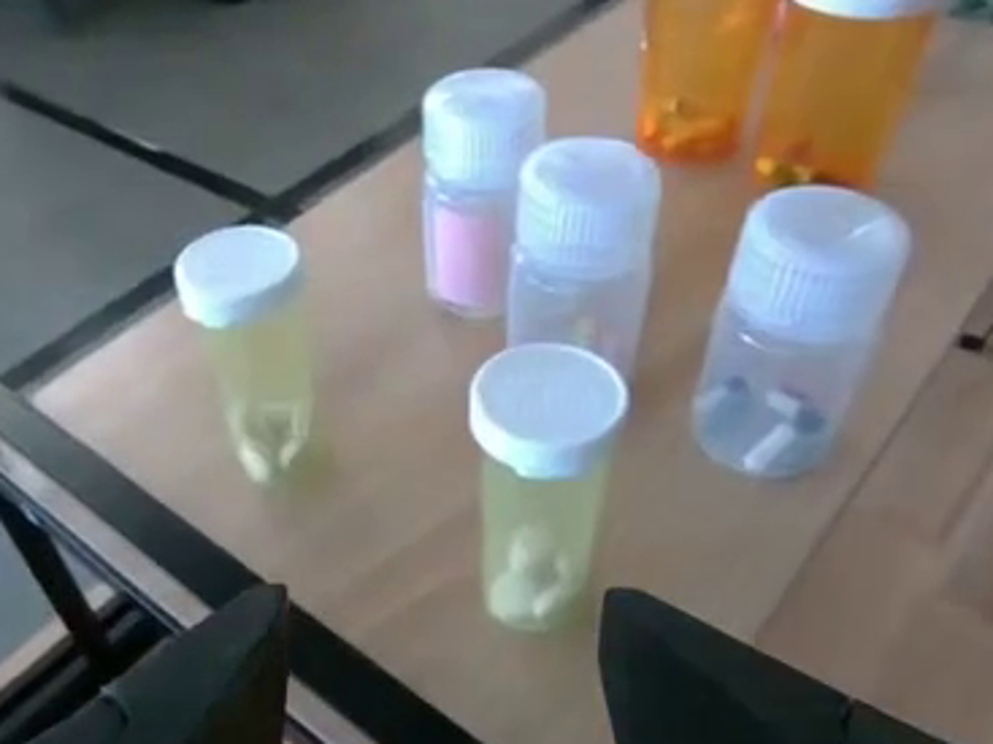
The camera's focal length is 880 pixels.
Input: If you ran a tape measure from the lens to each object, which of the white cap near (x=547, y=393) or the orange bottle near (x=680, y=55) would give the smaller reading?
Output: The white cap.
Input: Assuming they are the same real size, which would fill less of this camera's frame, the orange bottle near (x=680, y=55) or the yellow-green bottle near (x=242, y=266)?
Output: The orange bottle.
Input: If this photo were placed immediately to the right of another photo, would the orange bottle near (x=680, y=55) be closer to the join than to this photo's outer edge?
Output: No.
Input: Leave the leftmost of the two items and take the other. Which one gets taken, the white cap near (x=547, y=393) or the yellow-green bottle near (x=242, y=266)?
Output: The white cap.
Input: Wiping the photo from its left edge toward its right edge, which gets reached sooner, the yellow-green bottle near (x=242, y=266) or the orange bottle near (x=680, y=55)?
Output: The yellow-green bottle.
